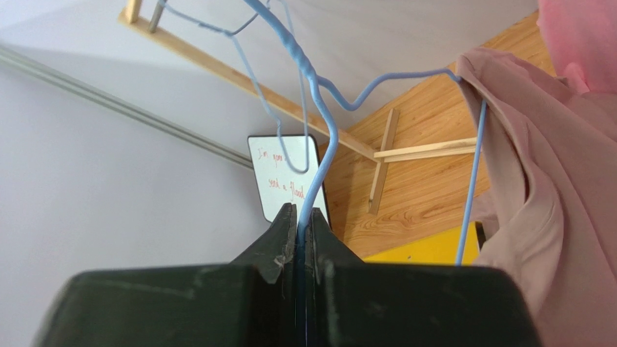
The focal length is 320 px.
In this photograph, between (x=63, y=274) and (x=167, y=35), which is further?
(x=63, y=274)

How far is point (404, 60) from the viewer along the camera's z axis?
2.381 feet

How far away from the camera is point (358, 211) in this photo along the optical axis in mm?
786

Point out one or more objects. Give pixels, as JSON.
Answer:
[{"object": "blue hanger", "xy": [304, 62]}]

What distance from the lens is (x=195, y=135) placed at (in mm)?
1057

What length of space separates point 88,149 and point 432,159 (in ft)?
2.948

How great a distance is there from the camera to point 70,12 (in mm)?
685

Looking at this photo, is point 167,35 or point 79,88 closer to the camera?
point 167,35

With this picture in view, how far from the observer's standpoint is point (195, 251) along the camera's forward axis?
0.959 m

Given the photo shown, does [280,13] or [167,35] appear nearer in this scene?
[167,35]

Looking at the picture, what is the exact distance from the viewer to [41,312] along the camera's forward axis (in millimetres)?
702

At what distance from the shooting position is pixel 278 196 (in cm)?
95.2

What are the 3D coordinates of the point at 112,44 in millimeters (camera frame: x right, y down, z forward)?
(-478, -315, 752)

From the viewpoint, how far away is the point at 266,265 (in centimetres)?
7.7

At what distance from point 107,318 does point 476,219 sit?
0.570 meters

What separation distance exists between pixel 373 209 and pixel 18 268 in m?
0.823

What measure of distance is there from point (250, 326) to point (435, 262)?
19.67 inches

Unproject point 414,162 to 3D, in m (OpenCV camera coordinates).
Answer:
(0.234, -0.025, 0.700)
